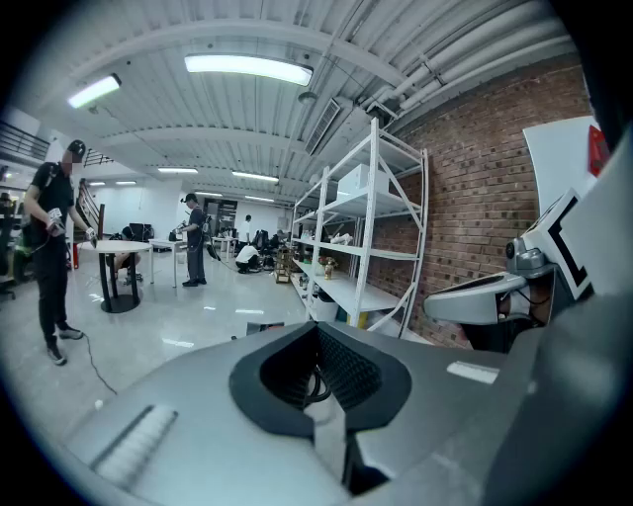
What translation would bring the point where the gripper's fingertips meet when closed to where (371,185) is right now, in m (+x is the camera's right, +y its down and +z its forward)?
(0.341, -0.468, 0.758)

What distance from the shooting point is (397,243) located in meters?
1.435

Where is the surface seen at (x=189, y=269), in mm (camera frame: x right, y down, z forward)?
(-2205, 324, 2143)

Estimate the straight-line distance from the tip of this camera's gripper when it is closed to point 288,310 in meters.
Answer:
2.079

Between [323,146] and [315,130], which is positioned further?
[323,146]

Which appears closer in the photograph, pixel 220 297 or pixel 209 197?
pixel 220 297

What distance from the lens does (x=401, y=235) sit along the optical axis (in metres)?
1.395

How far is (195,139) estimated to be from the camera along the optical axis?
214.2cm

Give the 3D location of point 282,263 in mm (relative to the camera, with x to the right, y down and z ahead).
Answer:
(-809, 303, 3535)

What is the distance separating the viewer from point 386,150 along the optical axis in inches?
40.14

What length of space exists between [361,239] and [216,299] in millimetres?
2234

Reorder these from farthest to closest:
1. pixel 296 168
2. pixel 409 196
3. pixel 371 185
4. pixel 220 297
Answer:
pixel 296 168
pixel 220 297
pixel 409 196
pixel 371 185

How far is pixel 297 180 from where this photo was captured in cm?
453.6

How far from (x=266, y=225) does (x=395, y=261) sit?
4.697 m

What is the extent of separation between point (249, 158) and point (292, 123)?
1775 mm

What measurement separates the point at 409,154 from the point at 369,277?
1.402m

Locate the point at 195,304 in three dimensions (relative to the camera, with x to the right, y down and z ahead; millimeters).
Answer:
(-1598, 719, 1603)

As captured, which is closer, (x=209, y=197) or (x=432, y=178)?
(x=432, y=178)

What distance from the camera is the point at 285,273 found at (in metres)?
3.526

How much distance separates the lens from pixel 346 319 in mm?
1507

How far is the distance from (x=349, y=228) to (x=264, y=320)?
174.7cm

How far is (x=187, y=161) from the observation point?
9.730 feet

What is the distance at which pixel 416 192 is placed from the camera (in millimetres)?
1215

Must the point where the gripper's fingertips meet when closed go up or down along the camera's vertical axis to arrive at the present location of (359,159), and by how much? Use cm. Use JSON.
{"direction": "up", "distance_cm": 90.2}

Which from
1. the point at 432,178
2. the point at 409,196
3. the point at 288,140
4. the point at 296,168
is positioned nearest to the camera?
the point at 432,178

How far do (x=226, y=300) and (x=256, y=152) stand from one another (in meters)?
3.148

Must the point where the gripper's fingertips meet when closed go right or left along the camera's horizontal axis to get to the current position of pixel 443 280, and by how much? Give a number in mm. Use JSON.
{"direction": "right", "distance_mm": 983}
